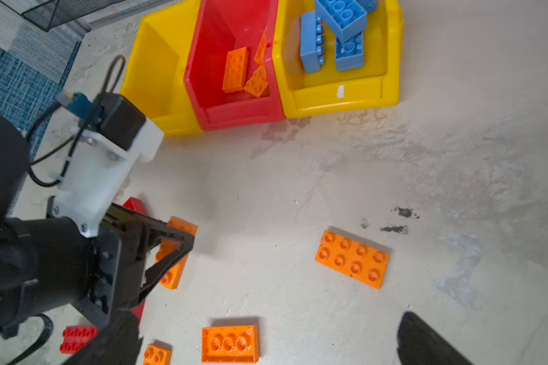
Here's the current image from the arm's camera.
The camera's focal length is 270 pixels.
**If the orange brick at pixel column 234, row 78 and the orange lego at pixel column 344, row 255 were packed in a box in reverse order from how the photo shows them, which side would the orange lego at pixel column 344, row 255 be on, left or right?**
Left.

**A person stands in front of the camera, facing it. Which of their hands, right or left, is farther from the orange plate at pixel column 171, row 284?**
Left.

**To focus on the orange lego at pixel column 344, row 255 instead of the orange brick at pixel column 234, row 78, should a photographer set the lens nearer or farther?**
Nearer.

**Suppose the robot picks up the orange brick at pixel column 234, row 78, then the orange lego at pixel column 344, row 255. Which way does its hand move between the picks, right or left?**
Right.

